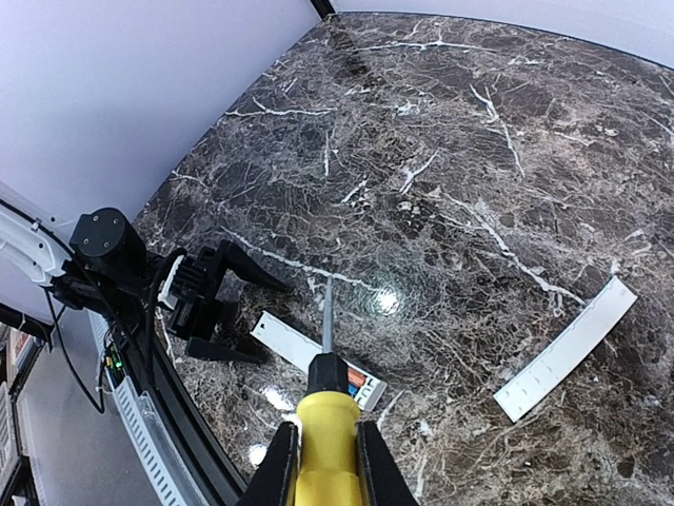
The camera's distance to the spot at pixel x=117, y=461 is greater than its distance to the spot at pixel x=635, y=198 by 138 millimetres.
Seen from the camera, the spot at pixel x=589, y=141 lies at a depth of 306 millimetres.
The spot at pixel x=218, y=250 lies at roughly 367 millimetres from the camera.
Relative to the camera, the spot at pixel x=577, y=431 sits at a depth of 210 millimetres.
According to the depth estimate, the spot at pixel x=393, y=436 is 278 millimetres from the camera.
